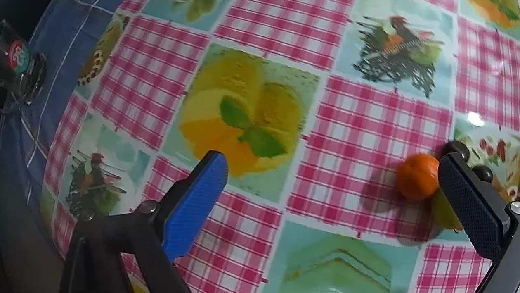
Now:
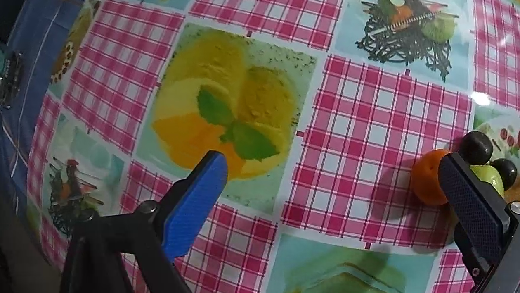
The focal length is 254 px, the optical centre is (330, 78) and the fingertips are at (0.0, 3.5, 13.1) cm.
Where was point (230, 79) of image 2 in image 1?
[248, 91]
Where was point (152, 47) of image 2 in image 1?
[180, 61]
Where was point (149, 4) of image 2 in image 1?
[177, 24]
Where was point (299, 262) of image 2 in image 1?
[299, 246]
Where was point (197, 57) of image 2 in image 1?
[220, 72]
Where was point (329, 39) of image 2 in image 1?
[331, 62]
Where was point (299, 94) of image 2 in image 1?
[305, 105]
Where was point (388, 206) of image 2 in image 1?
[376, 201]
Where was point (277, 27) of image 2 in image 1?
[288, 51]
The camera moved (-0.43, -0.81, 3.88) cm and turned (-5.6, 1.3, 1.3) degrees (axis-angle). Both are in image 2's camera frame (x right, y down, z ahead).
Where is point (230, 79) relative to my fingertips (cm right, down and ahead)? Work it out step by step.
Same point in image 1: (248, 91)
Lens distortion: too large to triangulate
Estimated depth ≈ 16.8 cm
Right of the camera ≈ -7.0 cm
Down from the camera ≈ 0.0 cm
Offset = (right, down, depth) - fingertips = (-7.0, 0.0, 16.8) - (0.0, 3.5, 13.1) = (-7.0, -3.5, 3.7) cm
Would closing now pinch that exact spot? no
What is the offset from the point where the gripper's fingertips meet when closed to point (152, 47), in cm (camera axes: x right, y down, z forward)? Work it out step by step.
Same point in image 1: (180, 61)
Lens distortion: too large to triangulate
Estimated depth ≈ 16.9 cm
Right of the camera ≈ -14.6 cm
Down from the camera ≈ -2.5 cm
Offset = (right, down, depth) - fingertips = (-14.6, -2.5, 16.9) - (0.0, 3.5, 13.1) = (-14.6, -6.0, 3.8) cm
Would closing now pinch that exact spot? no
